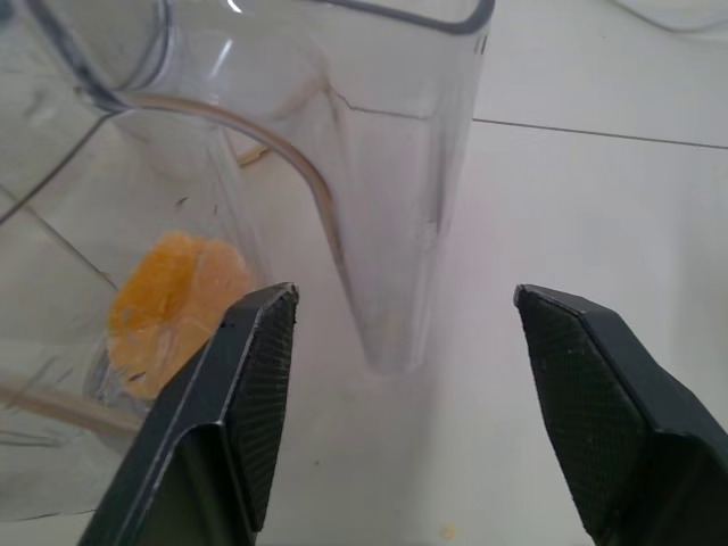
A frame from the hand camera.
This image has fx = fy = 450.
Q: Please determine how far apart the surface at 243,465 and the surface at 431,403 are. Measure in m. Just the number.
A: 0.110
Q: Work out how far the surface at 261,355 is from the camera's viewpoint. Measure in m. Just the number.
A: 0.072
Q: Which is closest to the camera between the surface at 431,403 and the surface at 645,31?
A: surface at 431,403
